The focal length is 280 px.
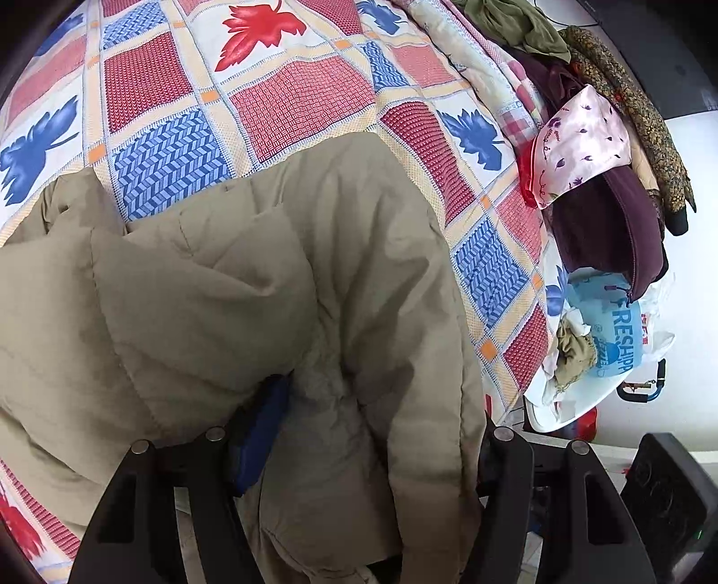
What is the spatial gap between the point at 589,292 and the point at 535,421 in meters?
0.327

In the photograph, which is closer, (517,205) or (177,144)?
(177,144)

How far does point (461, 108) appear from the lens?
0.309m

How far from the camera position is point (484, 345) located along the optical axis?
0.807 feet

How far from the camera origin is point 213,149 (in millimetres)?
156

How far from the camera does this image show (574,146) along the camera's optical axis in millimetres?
257

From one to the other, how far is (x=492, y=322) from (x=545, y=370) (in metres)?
0.416

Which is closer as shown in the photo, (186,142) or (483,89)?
(186,142)

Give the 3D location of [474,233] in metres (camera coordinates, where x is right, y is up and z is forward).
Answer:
(0.118, 0.077, 0.266)

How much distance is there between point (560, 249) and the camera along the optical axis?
0.349 metres

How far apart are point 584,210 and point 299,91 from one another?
406mm

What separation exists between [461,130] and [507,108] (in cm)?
13.5

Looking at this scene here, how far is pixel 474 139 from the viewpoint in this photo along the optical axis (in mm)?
300

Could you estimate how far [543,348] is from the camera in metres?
0.275

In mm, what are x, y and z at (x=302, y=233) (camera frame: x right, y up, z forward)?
(-28, 35, 128)

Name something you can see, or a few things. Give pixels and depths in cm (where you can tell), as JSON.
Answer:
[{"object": "khaki padded jacket", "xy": [251, 288]}, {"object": "patchwork quilt", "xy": [309, 90], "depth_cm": 19.0}]

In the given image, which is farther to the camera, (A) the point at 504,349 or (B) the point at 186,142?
(A) the point at 504,349

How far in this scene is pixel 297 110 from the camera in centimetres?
18.4
